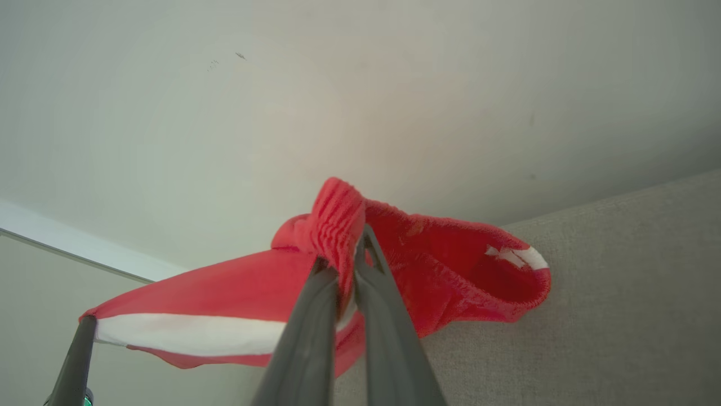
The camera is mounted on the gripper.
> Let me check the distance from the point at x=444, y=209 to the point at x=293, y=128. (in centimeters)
19.1
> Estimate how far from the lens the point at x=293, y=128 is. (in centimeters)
26.5
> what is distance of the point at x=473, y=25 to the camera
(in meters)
0.182
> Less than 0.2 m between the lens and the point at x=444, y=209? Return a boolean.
false
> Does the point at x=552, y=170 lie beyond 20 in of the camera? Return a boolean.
false
